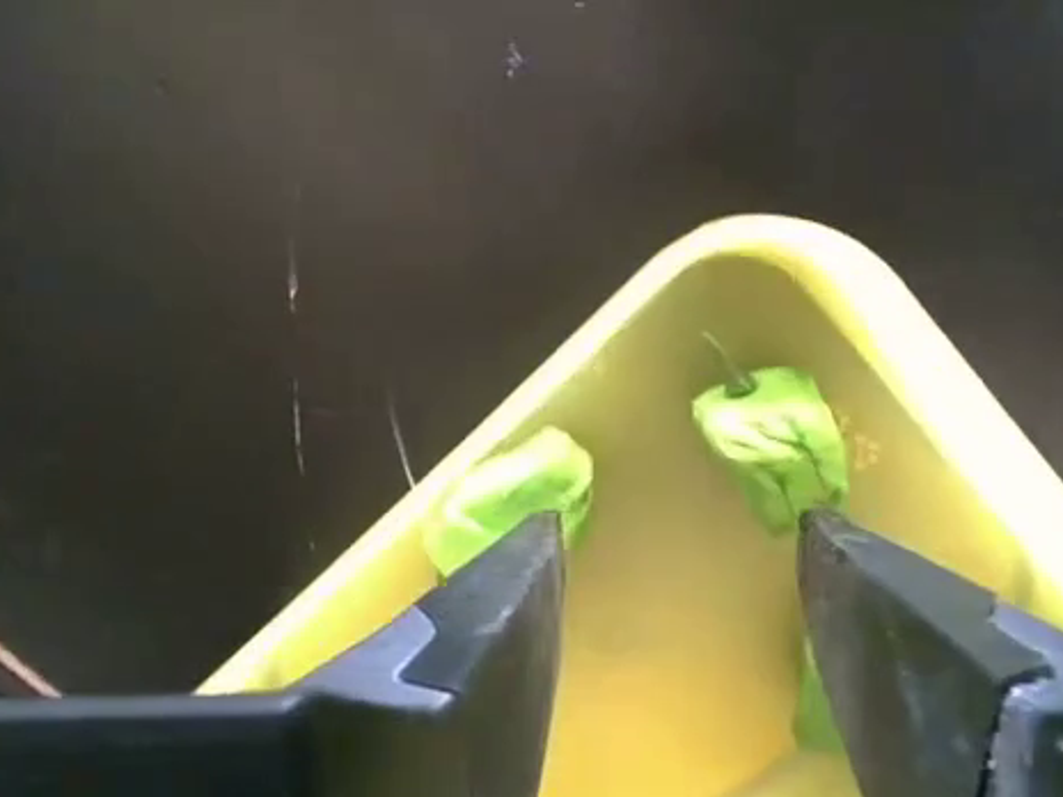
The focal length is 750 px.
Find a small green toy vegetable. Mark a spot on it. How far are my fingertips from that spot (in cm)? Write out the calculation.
Where the fingertips would meet: at (697, 542), depth ~ 10.9 cm
Small green toy vegetable: at (528, 482), depth ~ 14.3 cm
Ahead = object depth - fingertip depth = 14.3 - 10.9 = 3.4 cm
Right of the fingertips ~ -2.9 cm
Down from the fingertips ~ -0.6 cm
Distance = sqrt(ahead**2 + right**2 + down**2) = sqrt(3.4**2 + (-2.9)**2 + (-0.6)**2) = 4.5 cm
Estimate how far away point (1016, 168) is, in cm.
13.9
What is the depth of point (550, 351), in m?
0.16
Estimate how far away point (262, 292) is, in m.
0.16
